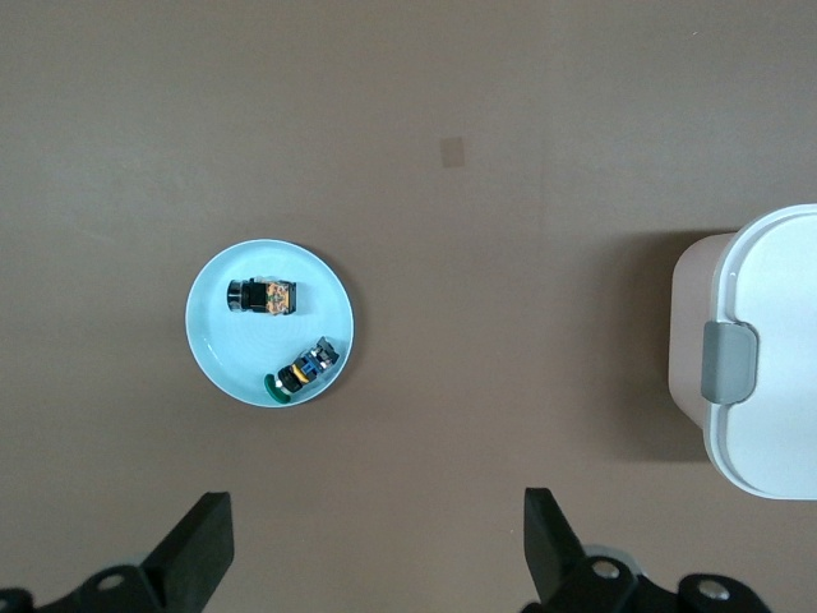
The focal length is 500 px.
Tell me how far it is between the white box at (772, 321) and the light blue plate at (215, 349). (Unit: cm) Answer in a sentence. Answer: distance from the white box at (772, 321) to the light blue plate at (215, 349) is roughly 53.3 cm
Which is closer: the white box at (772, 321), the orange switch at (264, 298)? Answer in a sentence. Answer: Comparing the white box at (772, 321) with the orange switch at (264, 298), the nearer to the camera is the white box.
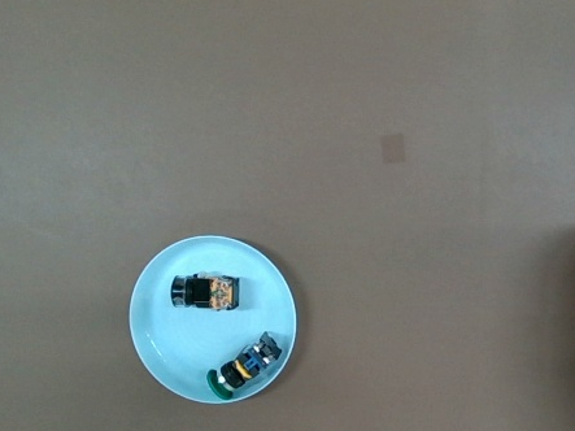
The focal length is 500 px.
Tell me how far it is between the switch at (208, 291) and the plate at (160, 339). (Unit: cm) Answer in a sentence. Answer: distance from the switch at (208, 291) to the plate at (160, 339) is roughly 9.2 cm
